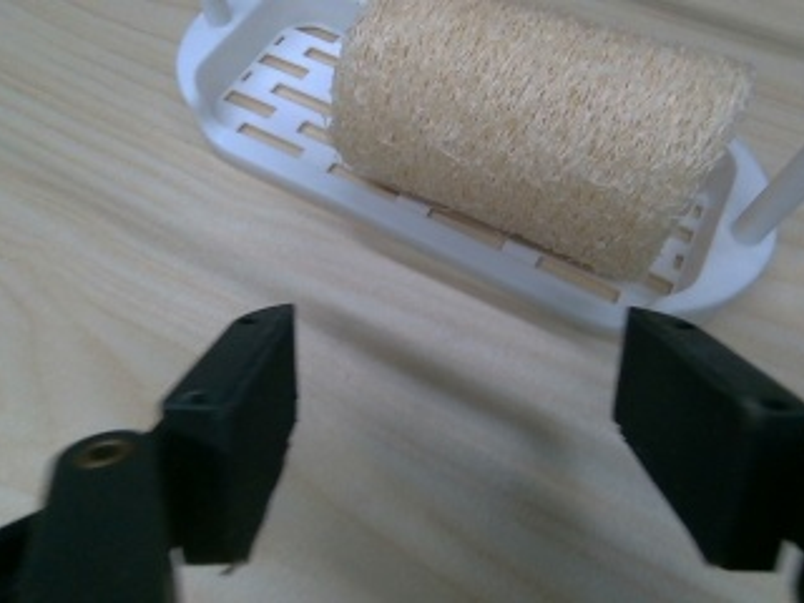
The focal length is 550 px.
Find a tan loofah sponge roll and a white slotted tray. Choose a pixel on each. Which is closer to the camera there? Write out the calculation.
Tan loofah sponge roll: pixel (528, 116), depth ~ 10.9 cm
White slotted tray: pixel (255, 66), depth ~ 17.2 cm
Compare the depths: 10.9 < 17.2
Answer: tan loofah sponge roll
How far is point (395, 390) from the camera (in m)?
0.129
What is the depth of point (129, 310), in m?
0.139
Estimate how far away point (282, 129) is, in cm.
16.2
